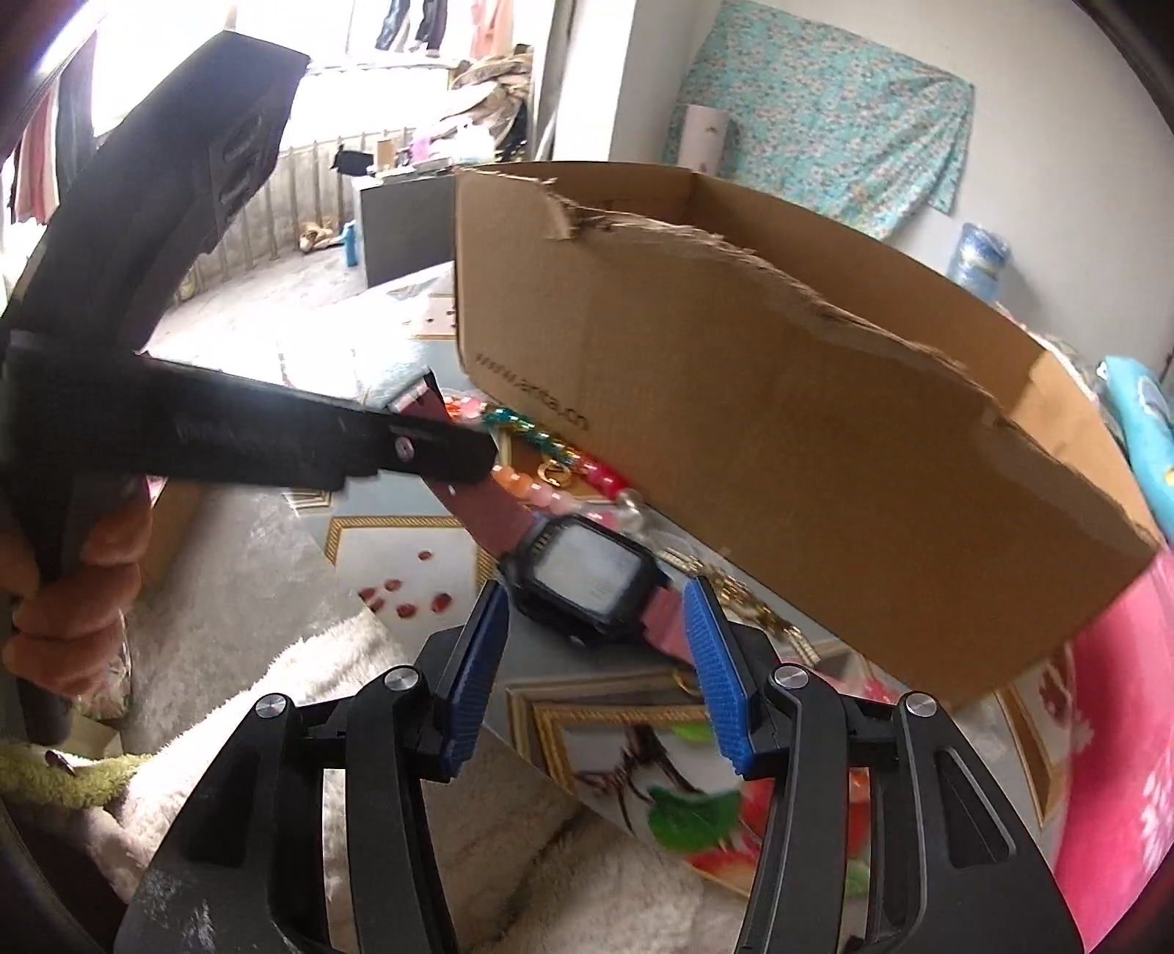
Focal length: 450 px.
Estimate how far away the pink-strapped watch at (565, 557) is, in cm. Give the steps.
Actual size: about 3.9 cm
Edge pixels: (536, 620), (584, 517)
Apparent size = sqrt((584 - 536)^2 + (620 - 517)^2) = 114 px
Distance = focal length * actual size / apparent size = 450 * 3.9 / 114 = 15.4 cm
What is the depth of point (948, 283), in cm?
22.6
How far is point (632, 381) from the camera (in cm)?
17.0
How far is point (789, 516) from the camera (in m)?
0.142
